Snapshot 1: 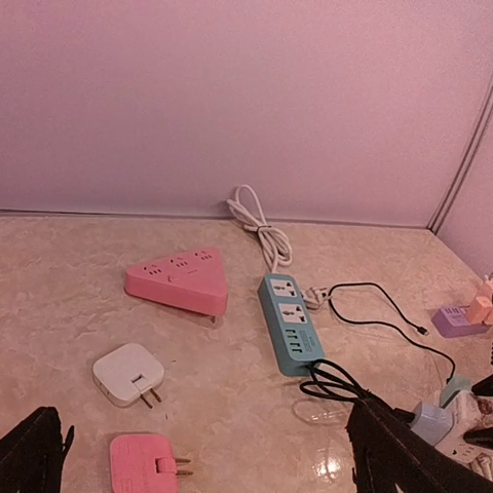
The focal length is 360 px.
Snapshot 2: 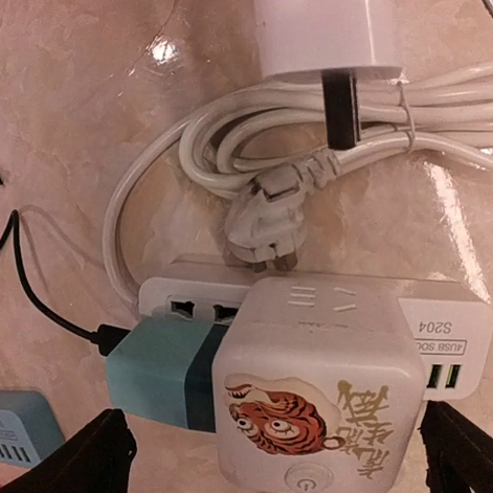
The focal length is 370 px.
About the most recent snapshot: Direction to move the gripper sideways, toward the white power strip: right.
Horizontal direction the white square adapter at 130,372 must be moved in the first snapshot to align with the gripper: right.
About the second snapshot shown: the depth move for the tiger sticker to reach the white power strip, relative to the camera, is farther
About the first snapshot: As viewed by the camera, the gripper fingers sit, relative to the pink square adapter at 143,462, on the right.
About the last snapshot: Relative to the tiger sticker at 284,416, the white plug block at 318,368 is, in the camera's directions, 0.3 inches to the right, 0.6 inches up and 0.2 inches back.
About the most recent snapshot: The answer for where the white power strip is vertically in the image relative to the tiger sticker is up.
